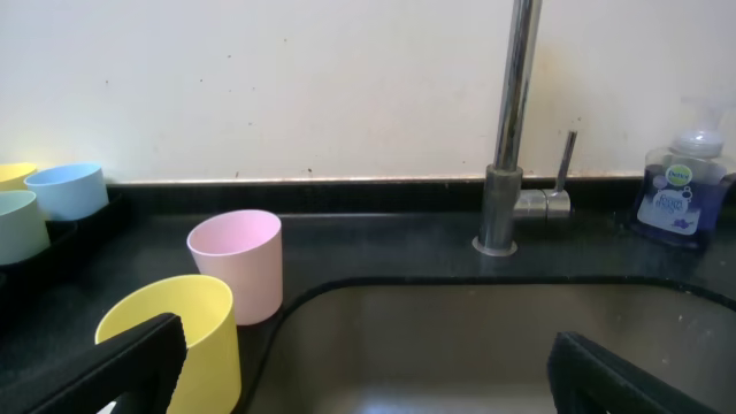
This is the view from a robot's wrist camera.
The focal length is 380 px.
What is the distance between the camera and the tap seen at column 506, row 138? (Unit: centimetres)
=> 38.0 cm, roughly.
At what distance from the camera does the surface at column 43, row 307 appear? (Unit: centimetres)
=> 36.5 cm.
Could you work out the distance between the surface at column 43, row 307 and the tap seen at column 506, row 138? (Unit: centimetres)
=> ~48.8 cm
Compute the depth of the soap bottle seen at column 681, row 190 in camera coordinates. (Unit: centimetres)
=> Close to 40.6 cm.
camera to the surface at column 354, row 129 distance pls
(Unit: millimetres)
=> Roughly 475 mm.
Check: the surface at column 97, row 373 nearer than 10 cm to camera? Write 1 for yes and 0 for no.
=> 1
